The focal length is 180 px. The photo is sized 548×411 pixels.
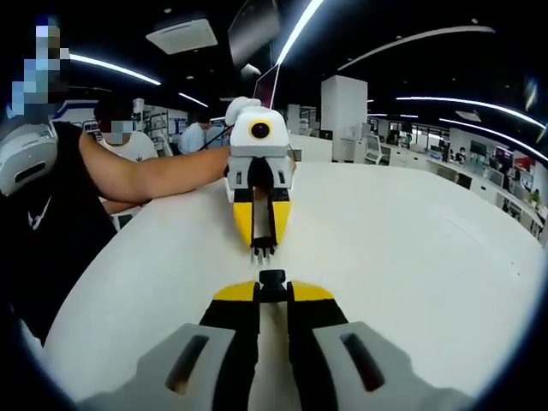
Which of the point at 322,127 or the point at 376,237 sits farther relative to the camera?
the point at 322,127

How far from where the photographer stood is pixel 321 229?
0.789 feet

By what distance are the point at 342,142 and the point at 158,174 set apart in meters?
4.521

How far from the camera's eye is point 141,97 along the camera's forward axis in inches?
138.93

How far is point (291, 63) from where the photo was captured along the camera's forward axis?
3.558 m

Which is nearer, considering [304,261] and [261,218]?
[304,261]

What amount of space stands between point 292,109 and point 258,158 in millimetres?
6053

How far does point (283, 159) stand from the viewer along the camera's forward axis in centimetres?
24.3

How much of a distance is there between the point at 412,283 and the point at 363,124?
408.8 centimetres

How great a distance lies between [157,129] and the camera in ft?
15.132

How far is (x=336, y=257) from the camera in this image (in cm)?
18.8

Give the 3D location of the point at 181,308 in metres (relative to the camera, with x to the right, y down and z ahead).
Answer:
(-0.077, 0.087, 0.121)

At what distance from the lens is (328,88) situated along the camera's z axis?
4.034m

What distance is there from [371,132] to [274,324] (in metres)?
4.320

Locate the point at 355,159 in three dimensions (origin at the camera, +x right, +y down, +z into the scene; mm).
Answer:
(1778, -987, 3523)

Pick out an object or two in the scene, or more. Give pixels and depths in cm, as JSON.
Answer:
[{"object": "prongs", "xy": [265, 253], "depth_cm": 19.0}, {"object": "white table", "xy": [402, 247], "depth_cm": 18.7}]

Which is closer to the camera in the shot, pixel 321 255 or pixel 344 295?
pixel 344 295

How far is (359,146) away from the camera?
3344mm
